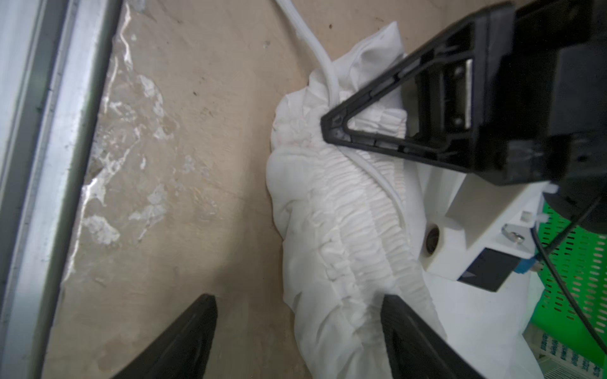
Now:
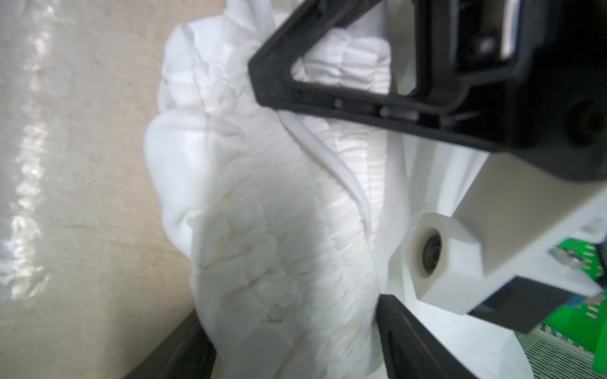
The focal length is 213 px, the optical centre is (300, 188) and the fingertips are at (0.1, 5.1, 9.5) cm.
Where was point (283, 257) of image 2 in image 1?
[342, 232]
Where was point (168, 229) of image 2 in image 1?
[275, 215]
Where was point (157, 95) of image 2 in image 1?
[270, 138]
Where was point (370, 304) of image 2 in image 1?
[396, 267]
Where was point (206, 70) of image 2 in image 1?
[295, 122]
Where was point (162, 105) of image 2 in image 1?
[273, 144]
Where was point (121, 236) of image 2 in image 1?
[258, 207]
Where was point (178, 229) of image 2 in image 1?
[281, 215]
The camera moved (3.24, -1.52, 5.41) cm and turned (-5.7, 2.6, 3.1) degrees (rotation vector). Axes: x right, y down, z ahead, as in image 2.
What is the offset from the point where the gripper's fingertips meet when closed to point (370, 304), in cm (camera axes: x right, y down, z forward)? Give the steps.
Same point in image 1: (396, 267)
Lens distortion: small
With the camera's turn undone = (396, 267) rotated by (5.7, -2.6, -3.1) degrees = (385, 238)
Disparity in y = 238 − 304 = -66 px
Pixels from centre = 238 − 188 = 50 px
Depth = (focal length × move down − pixels from centre × move ahead) ÷ disparity = (213 × (-1.52) − 50 × 5.41) ÷ (-66) = (-323.76 − 270.5) ÷ (-66) = -594.26 ÷ (-66) = 9.0 cm
Right of the camera ≈ 3.0 cm
Down from the camera ≈ 4.6 cm
From the fingertips = (right, down, depth) − fingertips = (3.0, 4.6, 9.0) − (0.1, 5.1, 9.5) = (2.9, -0.5, -0.5) cm
Would the fingertips close on that exact spot? maybe
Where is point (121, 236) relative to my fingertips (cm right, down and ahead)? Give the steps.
Same point in image 1: (258, 207)
Lens distortion: small
With the camera's turn undone = (258, 207) rotated by (5.7, -2.6, -3.1) degrees = (249, 188)
Disparity in x = 249 − 121 = 128 px
Pixels from centre = 249 − 300 = -51 px
Depth = (focal length × move right − pixels from centre × move ahead) ÷ disparity = (213 × 3.24 − (-51) × 5.41) ÷ 128 = (690.12 − (-275.91)) ÷ 128 = 966.03 ÷ 128 = 7.5 cm
Right of the camera = (x − centre x) × depth ÷ focal length = (121 − 300) × 7.5 ÷ 213 = -6.3 cm
Down from the camera = (y − centre y) × depth ÷ focal length = (236 − 188) × 7.5 ÷ 213 = 1.7 cm
From the fingertips = (right, down, depth) − fingertips = (-6.3, 1.7, 7.5) − (0.1, 5.1, 9.5) = (-6.4, -3.4, -2.0) cm
Would the fingertips close on that exact spot? no
